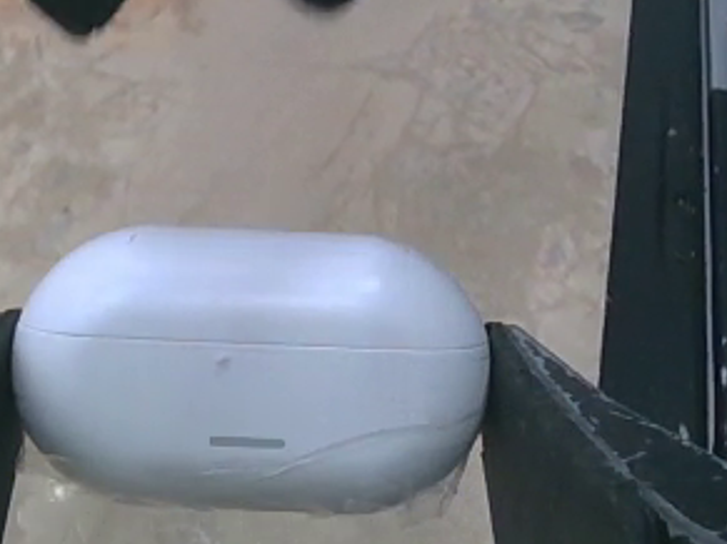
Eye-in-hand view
Query: How far does pixel <438, 245> lie from the point of view of this shot? Tell me briefly.
Result: 40 centimeters, roughly.
Query: How far does pixel <490, 208> sit from pixel <438, 245>? Tell me briefly.
Result: Looks like 3 centimeters.
Query: Need depth of pixel <468, 497> from the camera. Tell me briefly.
Result: Depth: 32 centimeters.
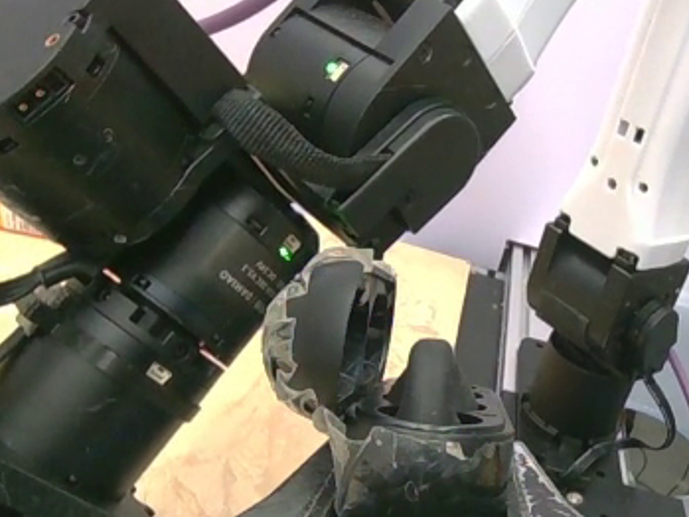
Query: How far does pixel <103, 16> lie from the point of view of this shot? Tell me briefly.
Result: 20 centimeters, roughly.
Query: How far does pixel <421, 58> sit from pixel <553, 265>? Tell me briefly.
Result: Looks like 23 centimeters.
Query: Need depth of pixel <350, 500> from the camera. Tell me briefly.
Result: Depth: 10 centimeters.
